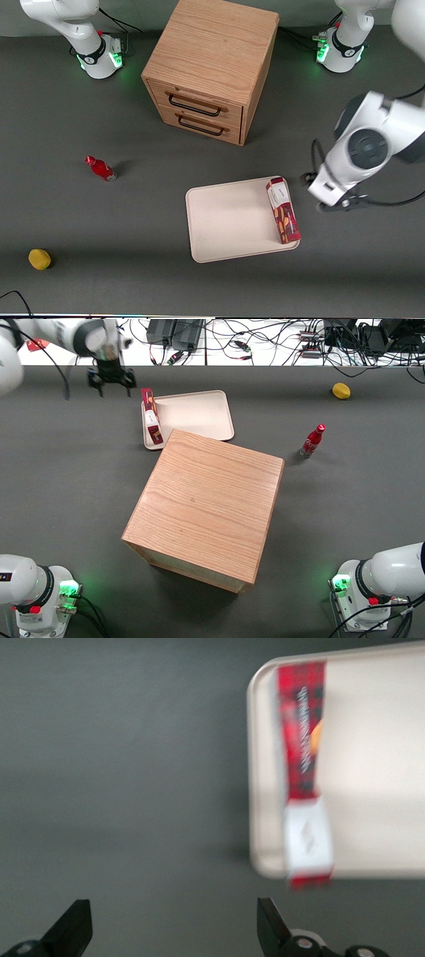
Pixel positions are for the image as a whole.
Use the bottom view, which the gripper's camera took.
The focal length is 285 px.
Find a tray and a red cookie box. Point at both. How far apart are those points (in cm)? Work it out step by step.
Tray: at (373, 761), depth ≈ 33.8 cm
Red cookie box: at (302, 768), depth ≈ 26.5 cm
Gap across the image ≈ 11.7 cm
Depth gap = 33.8 - 26.5 = 7.3 cm
Straight-line distance = √(gap across the image² + depth gap²) = √(11.7² + 7.3²) = 13.8 cm
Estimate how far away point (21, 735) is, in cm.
39.1
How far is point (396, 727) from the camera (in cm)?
32.8
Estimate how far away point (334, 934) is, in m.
0.40
